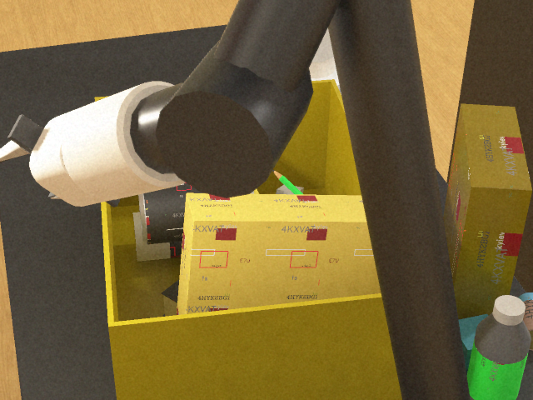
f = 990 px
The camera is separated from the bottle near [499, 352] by 98.1 cm.
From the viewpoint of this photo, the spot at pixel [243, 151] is 49.7 cm away.
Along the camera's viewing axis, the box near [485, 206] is 101.3 cm out.
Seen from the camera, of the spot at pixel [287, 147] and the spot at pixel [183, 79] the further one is the spot at pixel [183, 79].
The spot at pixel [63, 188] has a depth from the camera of 64.6 cm.
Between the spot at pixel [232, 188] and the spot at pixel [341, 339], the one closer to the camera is the spot at pixel [232, 188].
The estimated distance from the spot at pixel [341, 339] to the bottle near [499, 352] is 16.1 cm.
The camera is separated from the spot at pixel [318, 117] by 127.5 cm.
